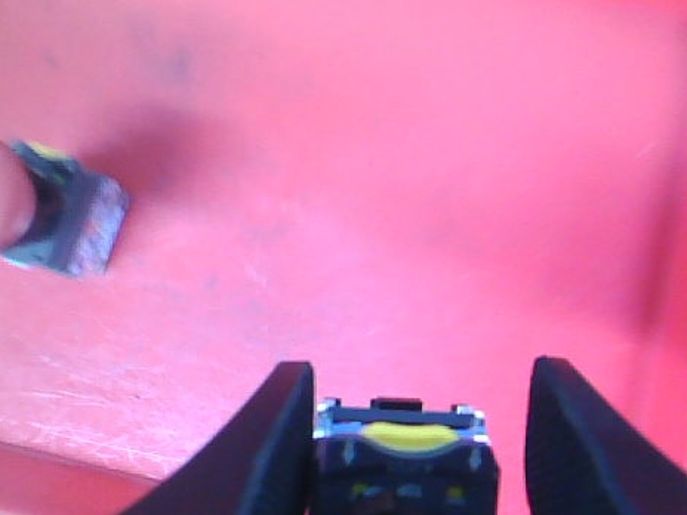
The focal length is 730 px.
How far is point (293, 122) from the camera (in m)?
0.283
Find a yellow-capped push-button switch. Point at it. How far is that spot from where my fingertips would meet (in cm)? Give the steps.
Where the fingertips would meet: pixel (420, 415), depth ≈ 12.0 cm
Yellow-capped push-button switch: pixel (400, 437), depth ≈ 10.4 cm
Ahead = object depth - fingertip depth = 10.4 - 12.0 = -1.6 cm
Right of the fingertips ≈ -0.3 cm
Down from the fingertips ≈ -0.1 cm
Total distance = √(ahead² + right² + down²) = √((-1.6)² + (-0.3)² + (-0.1)²) = 1.6 cm
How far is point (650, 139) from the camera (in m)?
0.283
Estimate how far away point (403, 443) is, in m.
0.102
